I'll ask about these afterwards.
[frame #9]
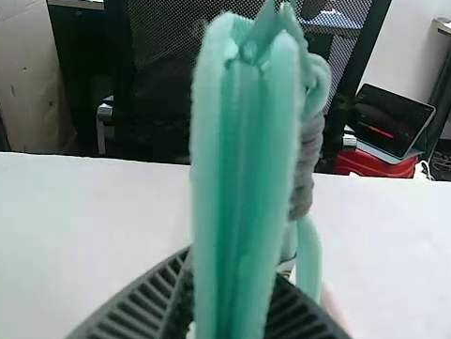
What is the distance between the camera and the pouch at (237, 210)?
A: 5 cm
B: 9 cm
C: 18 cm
B: 9 cm

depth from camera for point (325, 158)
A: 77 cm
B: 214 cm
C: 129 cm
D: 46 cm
A: 77 cm

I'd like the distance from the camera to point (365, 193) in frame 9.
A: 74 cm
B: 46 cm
B: 46 cm

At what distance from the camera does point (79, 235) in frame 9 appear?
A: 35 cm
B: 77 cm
A: 35 cm

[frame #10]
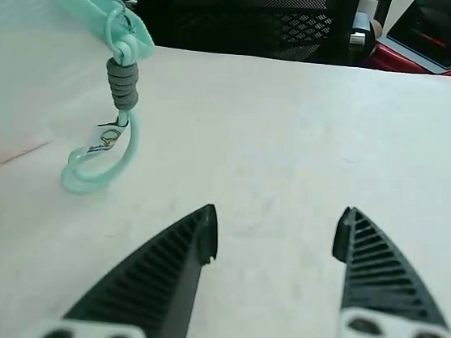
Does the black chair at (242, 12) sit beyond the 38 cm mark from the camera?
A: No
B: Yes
B: Yes

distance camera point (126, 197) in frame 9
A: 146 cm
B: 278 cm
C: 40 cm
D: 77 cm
C: 40 cm

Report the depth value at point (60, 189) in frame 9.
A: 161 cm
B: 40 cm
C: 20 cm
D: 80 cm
B: 40 cm

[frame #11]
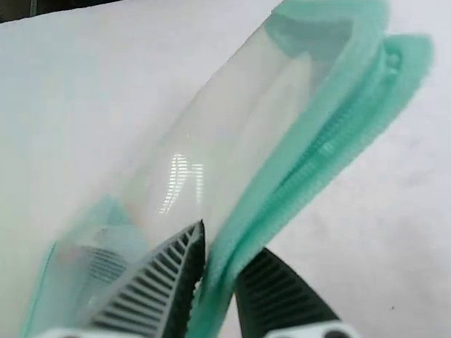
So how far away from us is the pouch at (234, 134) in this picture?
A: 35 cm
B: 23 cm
B: 23 cm

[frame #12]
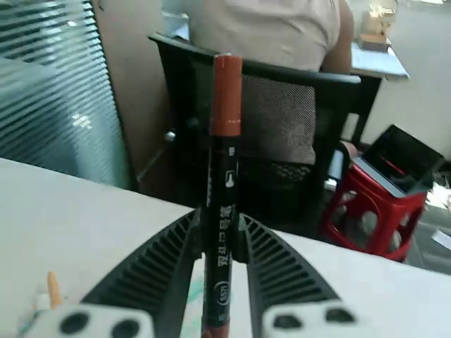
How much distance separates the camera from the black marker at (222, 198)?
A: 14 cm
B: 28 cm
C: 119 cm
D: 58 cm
A: 14 cm

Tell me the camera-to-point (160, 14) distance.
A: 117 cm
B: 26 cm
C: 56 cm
A: 117 cm

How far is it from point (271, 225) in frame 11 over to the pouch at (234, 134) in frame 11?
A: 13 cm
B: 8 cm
A: 13 cm

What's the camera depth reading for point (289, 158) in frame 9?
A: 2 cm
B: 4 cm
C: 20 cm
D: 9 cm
D: 9 cm

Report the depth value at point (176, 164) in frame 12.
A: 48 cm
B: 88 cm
B: 88 cm

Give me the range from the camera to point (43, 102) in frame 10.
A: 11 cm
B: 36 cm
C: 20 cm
B: 36 cm

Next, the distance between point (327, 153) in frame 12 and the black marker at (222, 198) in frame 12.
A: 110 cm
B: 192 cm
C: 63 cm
C: 63 cm

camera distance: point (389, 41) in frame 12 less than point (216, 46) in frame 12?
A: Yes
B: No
B: No

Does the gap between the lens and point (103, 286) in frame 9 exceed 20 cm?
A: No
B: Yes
B: Yes

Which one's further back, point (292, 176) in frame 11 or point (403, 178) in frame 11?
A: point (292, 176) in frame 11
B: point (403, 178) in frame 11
B: point (403, 178) in frame 11

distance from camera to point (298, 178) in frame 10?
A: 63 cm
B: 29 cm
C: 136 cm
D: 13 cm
B: 29 cm

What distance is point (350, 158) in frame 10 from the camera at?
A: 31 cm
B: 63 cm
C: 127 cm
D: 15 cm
A: 31 cm

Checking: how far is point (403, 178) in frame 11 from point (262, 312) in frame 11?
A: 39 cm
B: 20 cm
B: 20 cm

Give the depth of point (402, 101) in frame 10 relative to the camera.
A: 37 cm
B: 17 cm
A: 37 cm

